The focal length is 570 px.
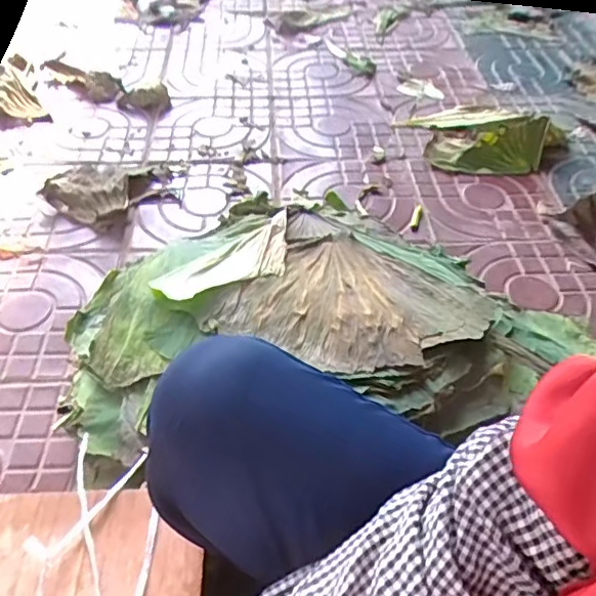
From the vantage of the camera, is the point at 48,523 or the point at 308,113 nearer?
the point at 48,523

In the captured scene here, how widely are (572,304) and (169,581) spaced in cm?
86.7

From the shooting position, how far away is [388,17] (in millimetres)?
1544

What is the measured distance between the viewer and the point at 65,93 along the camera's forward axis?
1430 millimetres

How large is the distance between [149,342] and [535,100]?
1.16 m

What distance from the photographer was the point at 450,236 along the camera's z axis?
3.816 ft

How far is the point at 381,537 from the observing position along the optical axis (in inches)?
12.34

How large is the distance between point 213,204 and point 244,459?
2.876ft

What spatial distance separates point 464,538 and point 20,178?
48.68 inches

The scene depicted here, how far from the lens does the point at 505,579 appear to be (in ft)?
0.94

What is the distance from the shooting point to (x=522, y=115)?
4.619 ft

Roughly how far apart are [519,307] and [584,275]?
16.4 centimetres

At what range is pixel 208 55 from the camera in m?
1.59

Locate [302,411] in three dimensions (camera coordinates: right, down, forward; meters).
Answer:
(0.003, 0.079, 0.396)

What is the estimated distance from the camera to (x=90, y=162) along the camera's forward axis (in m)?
1.28

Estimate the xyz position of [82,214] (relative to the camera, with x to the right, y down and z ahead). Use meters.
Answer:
(-0.432, -0.167, 1.144)

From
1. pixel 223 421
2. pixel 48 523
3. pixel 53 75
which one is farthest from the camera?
pixel 53 75

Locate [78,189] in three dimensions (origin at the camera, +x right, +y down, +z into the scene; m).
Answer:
(-0.453, -0.223, 1.178)

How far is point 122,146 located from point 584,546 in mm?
1286

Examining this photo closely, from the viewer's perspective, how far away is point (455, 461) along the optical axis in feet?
1.05

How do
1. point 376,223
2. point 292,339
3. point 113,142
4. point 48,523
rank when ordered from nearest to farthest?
point 48,523
point 292,339
point 376,223
point 113,142

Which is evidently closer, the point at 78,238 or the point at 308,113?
the point at 78,238

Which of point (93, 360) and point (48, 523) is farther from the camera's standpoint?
point (93, 360)
